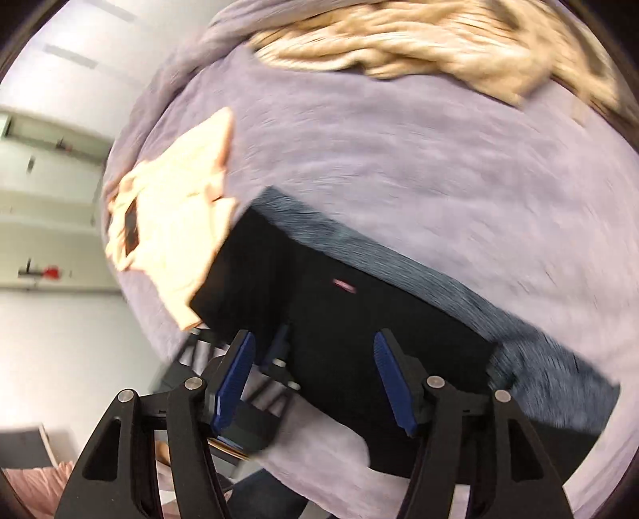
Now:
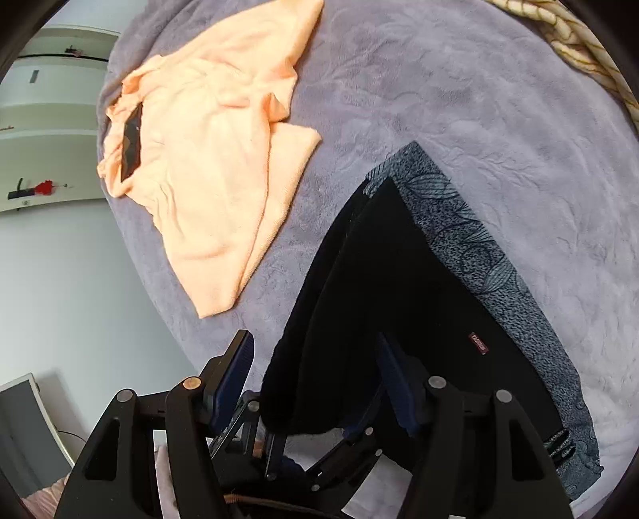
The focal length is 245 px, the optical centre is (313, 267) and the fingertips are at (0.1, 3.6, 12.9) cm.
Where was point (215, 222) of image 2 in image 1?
[188, 266]
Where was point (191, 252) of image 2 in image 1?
[176, 286]
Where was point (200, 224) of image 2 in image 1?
[180, 269]
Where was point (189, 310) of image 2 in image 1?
[176, 333]
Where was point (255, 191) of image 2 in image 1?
[206, 241]
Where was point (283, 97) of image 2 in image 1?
[218, 184]
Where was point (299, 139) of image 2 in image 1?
[226, 205]
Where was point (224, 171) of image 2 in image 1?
[190, 234]
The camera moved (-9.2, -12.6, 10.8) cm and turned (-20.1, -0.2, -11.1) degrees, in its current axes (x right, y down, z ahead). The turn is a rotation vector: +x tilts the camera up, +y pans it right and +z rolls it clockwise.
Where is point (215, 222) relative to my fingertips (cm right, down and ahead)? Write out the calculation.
In image 1: (188, 266)
Lens distortion: small
Without the rotation = (188, 266) rotated by (20.1, 0.2, 11.1) degrees = (190, 150)
Disparity in y = 150 - 222 = -72 px
Pixels from centre = 150 - 267 = -117 px
Depth = (focal length * move down - pixels from centre * move ahead) / disparity = (245 * (-12.6) - (-117) * 10.8) / (-72) = (-3087 - (-1263.6)) / (-72) = -1823.4 / (-72) = 25.3 cm
Right of the camera ≈ -11.0 cm
Down from the camera ≈ -5.0 cm
Offset = (right, down, depth) - fingertips = (-11.0, -5.0, 25.3) - (0.1, 3.6, 12.9) = (-11.1, -8.6, 12.4) cm
Is that point where the fingertips would close? no
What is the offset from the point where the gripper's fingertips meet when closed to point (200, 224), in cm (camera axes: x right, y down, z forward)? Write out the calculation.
In image 1: (180, 269)
Lens distortion: significant, but it mostly cancels in the depth
Without the rotation = (180, 269) rotated by (20.1, 0.2, 11.1) degrees = (181, 152)
Disparity in y = 152 - 224 = -72 px
Pixels from centre = 152 - 267 = -115 px
Depth = (focal length * move down - pixels from centre * move ahead) / disparity = (245 * (-12.6) - (-115) * 10.8) / (-72) = (-3087 - (-1242)) / (-72) = -1845 / (-72) = 25.6 cm
Right of the camera ≈ -12.9 cm
Down from the camera ≈ -4.8 cm
Offset = (right, down, depth) - fingertips = (-12.9, -4.8, 25.6) - (0.1, 3.6, 12.9) = (-13.0, -8.4, 12.7) cm
Is that point where the fingertips would close? no
